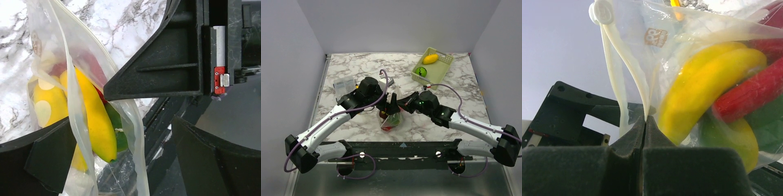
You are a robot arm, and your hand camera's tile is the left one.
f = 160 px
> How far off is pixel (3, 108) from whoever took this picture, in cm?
Its depth is about 27.9 cm.
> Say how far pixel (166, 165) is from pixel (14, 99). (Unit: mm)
It's about 383 mm.
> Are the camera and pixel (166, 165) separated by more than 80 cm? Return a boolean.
false
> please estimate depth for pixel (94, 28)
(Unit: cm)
Approximately 35.4 cm.
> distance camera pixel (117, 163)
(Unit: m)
It's roughly 0.370 m from the lens.
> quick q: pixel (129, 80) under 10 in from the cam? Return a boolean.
true
